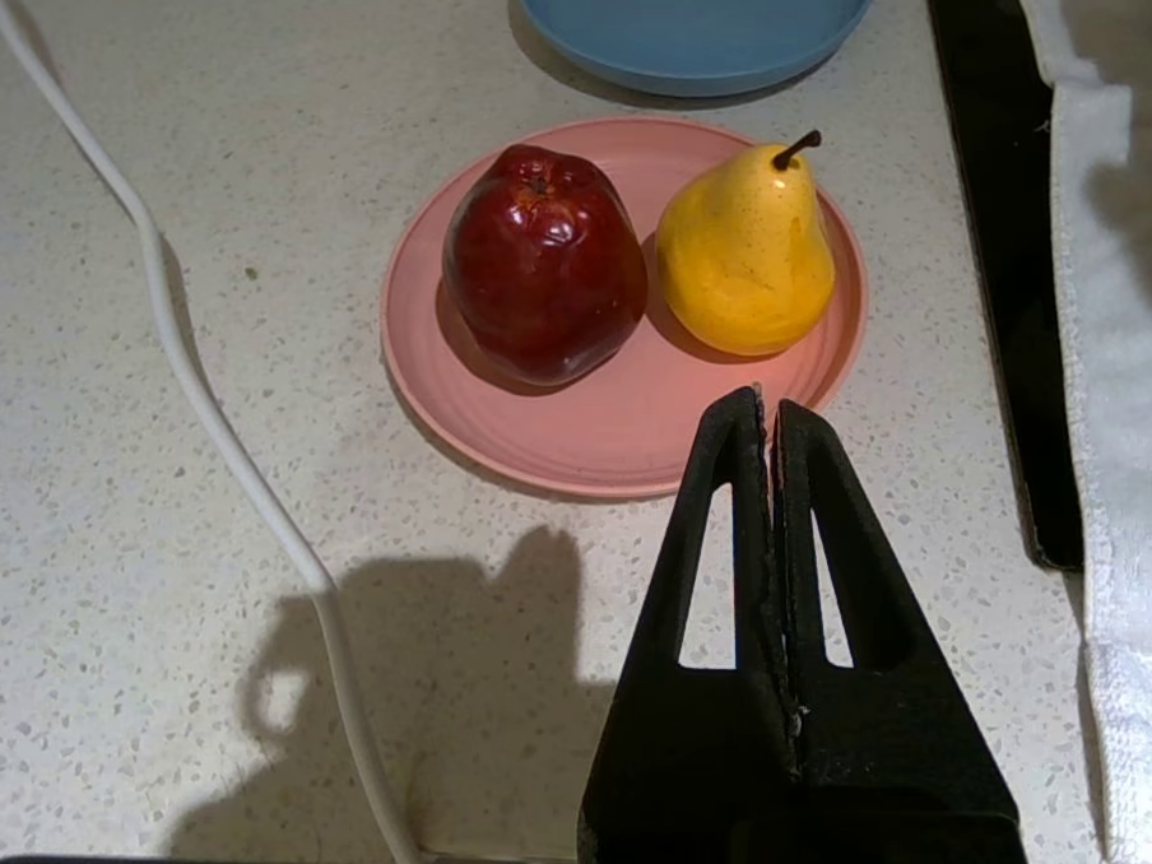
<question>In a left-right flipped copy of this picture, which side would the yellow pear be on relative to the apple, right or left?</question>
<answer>left</answer>
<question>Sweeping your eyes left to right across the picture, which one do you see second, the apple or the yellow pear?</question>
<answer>the yellow pear</answer>
